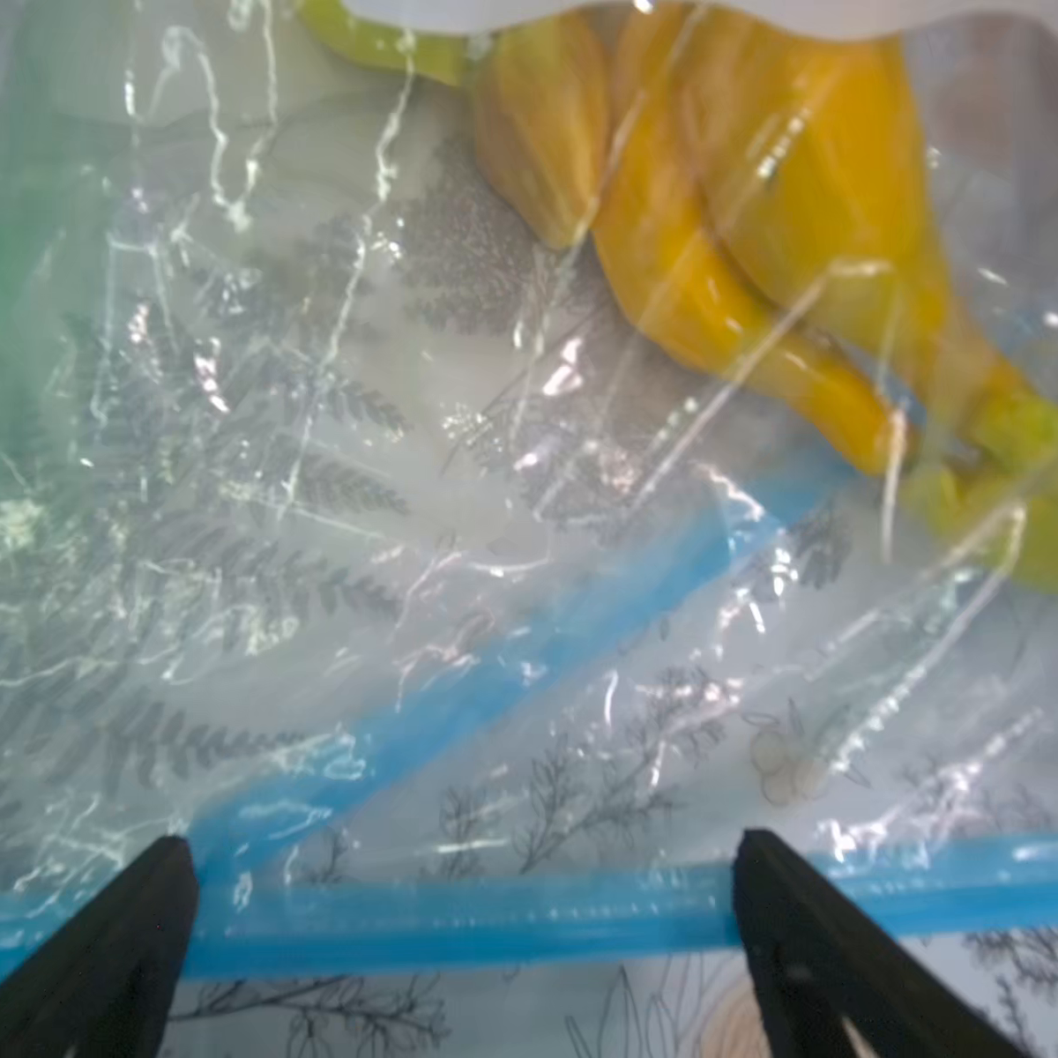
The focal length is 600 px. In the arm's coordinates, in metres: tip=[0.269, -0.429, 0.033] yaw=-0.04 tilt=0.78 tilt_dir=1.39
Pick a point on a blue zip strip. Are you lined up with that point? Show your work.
Blue zip strip: pixel (471, 905)
Going straight down, the gripper lands at: (443, 840)
Gap right in the picture ~ 0.004 m
Gap up in the picture ~ -0.010 m
Picture right, in the arm's axes = (cos(yaw), sin(yaw)) = (cos(-0.04), sin(-0.04)) = (0.999, -0.040)
Picture up, in the arm's axes = (-sin(yaw), cos(yaw)) = (0.040, 0.999)
Move = gap right * picture right + gap up * picture up = 0.004 * (0.999, -0.040) + (-0.010) * (0.040, 0.999) = (0.004, -0.010) m
New position = tip + move = (0.269, -0.429) + (0.004, -0.010) = (0.273, -0.439) m
Length of the move = sqrt(0.004**2 + (-0.010)**2) = 0.011 m
Lined up (within 0.02 m)? 0.011 < 0.02, so yes
